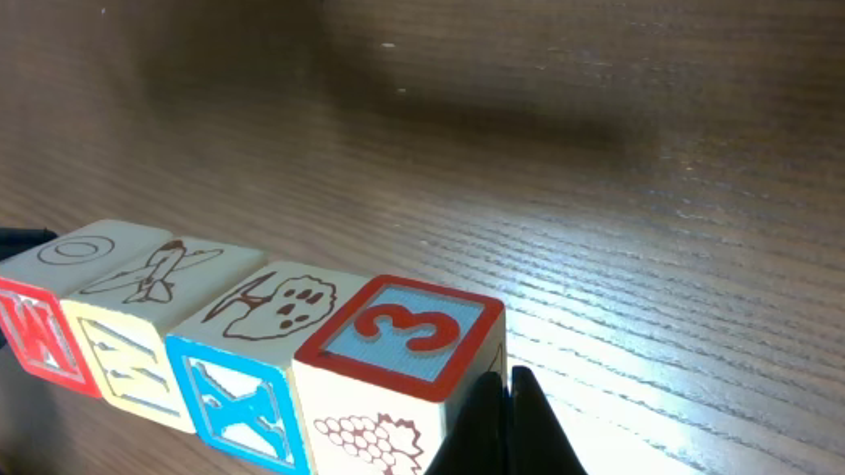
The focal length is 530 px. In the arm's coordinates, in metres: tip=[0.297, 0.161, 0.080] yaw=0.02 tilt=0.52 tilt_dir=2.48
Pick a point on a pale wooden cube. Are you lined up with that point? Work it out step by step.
Pale wooden cube: pixel (393, 361)
Spot straight below the gripper: (600, 298)
Offset right in the picture ≈ -0.015 m
Offset up in the picture ≈ 0.010 m (measured in the arm's xy plane; from this camera angle, the point appears below the landing spot)
Picture right, in the arm's axes = (cos(yaw), sin(yaw)) = (cos(0.02), sin(0.02)) = (1.000, 0.020)
Picture up, in the arm's axes = (-sin(yaw), cos(yaw)) = (-0.020, 1.000)
Move = offset right × picture right + offset up × picture up = -0.015 × (1.000, 0.020) + 0.010 × (-0.020, 1.000) = (-0.015, 0.010) m
Goal = tip + move = (0.297, 0.161) + (-0.015, 0.010) = (0.282, 0.171) m
Distance to move = √((-0.015)² + 0.010²) = 0.018 m
Lined up (within 0.02 m)? 0.018 < 0.02, so yes
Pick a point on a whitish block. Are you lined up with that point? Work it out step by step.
Whitish block: pixel (231, 346)
Spot straight below the gripper: (600, 298)
Offset right in the picture ≈ -0.048 m
Offset up in the picture ≈ 0.010 m (measured in the arm's xy plane; from this camera angle, the point appears below the landing spot)
Picture right, in the arm's axes = (cos(yaw), sin(yaw)) = (cos(0.02), sin(0.02)) = (1.000, 0.020)
Picture up, in the arm's axes = (-sin(yaw), cos(yaw)) = (-0.020, 1.000)
Move = offset right × picture right + offset up × picture up = -0.048 × (1.000, 0.020) + 0.010 × (-0.020, 1.000) = (-0.048, 0.009) m
Goal = tip + move = (0.297, 0.161) + (-0.048, 0.009) = (0.249, 0.170) m
Distance to move = √((-0.048)² + 0.009²) = 0.049 m
Lined up (within 0.02 m)? 0.049 ≥ 0.02, so no
